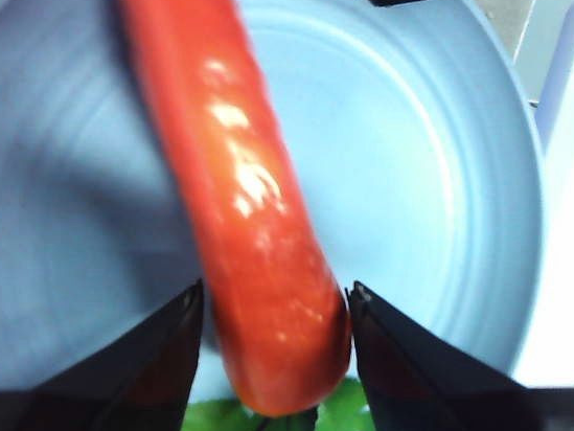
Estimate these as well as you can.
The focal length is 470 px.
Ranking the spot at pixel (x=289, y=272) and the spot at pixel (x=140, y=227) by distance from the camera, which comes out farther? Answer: the spot at pixel (x=140, y=227)
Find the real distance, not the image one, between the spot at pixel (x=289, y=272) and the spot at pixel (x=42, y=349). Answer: 3.0 inches
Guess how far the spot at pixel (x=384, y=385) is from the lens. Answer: 4.1 inches
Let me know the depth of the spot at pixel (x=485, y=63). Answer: 7.5 inches
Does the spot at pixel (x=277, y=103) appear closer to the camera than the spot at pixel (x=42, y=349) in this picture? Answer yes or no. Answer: no
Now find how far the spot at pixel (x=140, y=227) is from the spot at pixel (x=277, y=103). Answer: 2.6 inches
